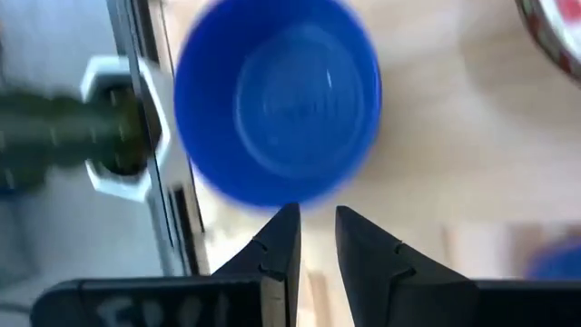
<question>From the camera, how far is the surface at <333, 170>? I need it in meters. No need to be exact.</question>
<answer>The camera is 0.18 m from the surface at <333, 170>.</answer>
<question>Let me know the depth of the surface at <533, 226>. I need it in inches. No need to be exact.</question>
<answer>6 in, roughly.</answer>
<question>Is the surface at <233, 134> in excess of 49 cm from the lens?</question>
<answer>No</answer>
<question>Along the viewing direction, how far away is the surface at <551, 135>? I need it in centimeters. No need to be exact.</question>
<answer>Its depth is about 15 cm.</answer>
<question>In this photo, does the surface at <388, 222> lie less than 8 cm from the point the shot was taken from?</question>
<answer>No</answer>
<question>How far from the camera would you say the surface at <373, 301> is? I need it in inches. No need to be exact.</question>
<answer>The camera is 3 in from the surface at <373, 301>.</answer>
